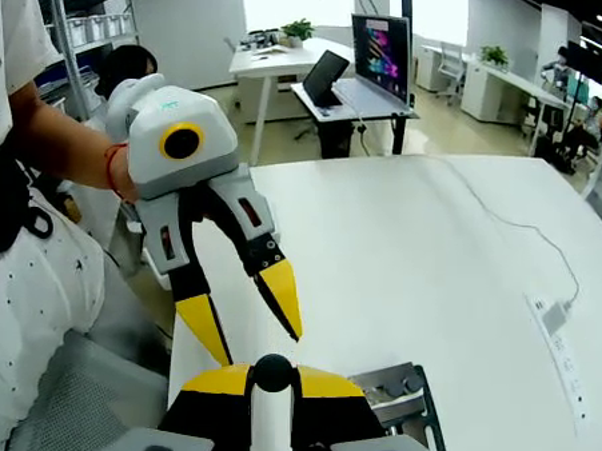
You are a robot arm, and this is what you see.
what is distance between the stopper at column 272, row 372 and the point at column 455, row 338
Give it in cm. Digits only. 33.8
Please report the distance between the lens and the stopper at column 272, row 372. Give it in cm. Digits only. 11.5
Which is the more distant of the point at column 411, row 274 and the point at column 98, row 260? point at column 411, row 274
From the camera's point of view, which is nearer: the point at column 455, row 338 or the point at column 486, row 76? point at column 455, row 338
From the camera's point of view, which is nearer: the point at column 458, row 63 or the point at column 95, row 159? point at column 95, row 159
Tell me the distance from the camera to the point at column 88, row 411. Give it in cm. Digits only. 18.7
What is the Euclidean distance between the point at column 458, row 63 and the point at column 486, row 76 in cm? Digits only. 60.6
